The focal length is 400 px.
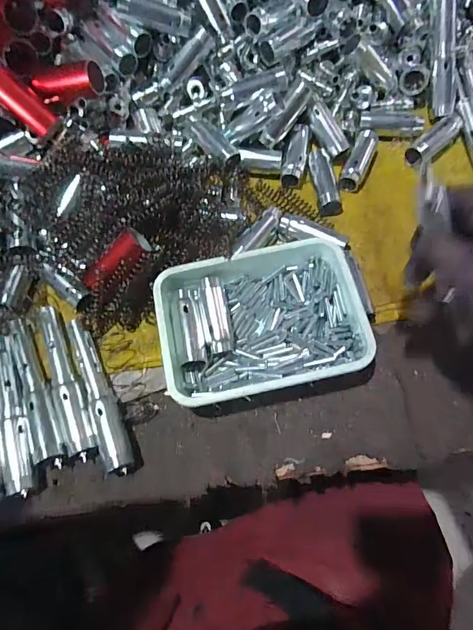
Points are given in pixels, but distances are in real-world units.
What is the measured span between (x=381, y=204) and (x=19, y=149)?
0.38 m

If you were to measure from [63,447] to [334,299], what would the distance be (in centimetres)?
26.4

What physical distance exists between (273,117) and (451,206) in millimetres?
230

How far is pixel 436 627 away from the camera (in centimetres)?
44.0

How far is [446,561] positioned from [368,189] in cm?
43.5

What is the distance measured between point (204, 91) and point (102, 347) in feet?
0.97

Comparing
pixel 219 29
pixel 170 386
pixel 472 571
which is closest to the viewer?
pixel 170 386

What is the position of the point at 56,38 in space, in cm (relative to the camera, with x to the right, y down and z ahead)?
(-18.2, -28.0, 39.9)

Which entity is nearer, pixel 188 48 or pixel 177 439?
pixel 177 439

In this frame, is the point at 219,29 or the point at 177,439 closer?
the point at 177,439

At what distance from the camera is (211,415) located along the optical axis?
13.65 inches

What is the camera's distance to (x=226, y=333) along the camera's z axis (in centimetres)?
34.6

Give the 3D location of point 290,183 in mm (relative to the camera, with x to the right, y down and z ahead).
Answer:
(58, -141, 421)

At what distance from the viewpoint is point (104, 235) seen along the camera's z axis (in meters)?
0.35

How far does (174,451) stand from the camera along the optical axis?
13.37 inches

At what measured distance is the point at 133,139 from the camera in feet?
1.23

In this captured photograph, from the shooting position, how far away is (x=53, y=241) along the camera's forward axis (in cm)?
37.3

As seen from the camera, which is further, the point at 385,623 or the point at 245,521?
the point at 245,521

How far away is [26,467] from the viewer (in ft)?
1.06

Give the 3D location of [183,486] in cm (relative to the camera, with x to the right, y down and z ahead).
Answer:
(-4.5, 14.4, 33.2)

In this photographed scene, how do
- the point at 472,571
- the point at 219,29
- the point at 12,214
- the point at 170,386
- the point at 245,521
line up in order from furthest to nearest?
the point at 472,571
the point at 245,521
the point at 219,29
the point at 12,214
the point at 170,386

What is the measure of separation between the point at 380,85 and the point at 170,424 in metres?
0.43

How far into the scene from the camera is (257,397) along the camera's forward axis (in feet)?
1.16
